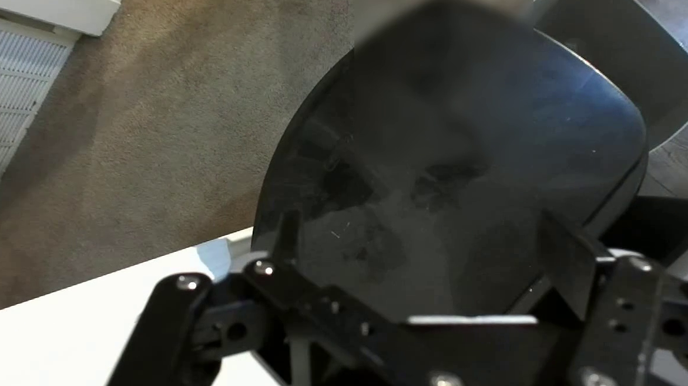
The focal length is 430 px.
1. Does point 355,8 lie farther from the camera than point 60,179? (yes/no)
No
2. What depth would a depth sensor at the camera report for point 301,48? Report lengths in m. A rough figure will do. Just the number.
1.08
3. What distance separates point 325,355 from the camera? Report lengths in m. A rough figure will do. Just the number.
0.10
4. Tell me how far into the scene point 238,197 sits, measured from the camera. Report lengths in m. A rough figure will do. Just the number.
1.16
5. Looking at this photo, is point 144,122 farther from the camera than point 260,298? (yes/no)
Yes
6. How far is point 260,298 located from point 355,8? Report lengths in m. A rough figure will do. Just the number.
1.04
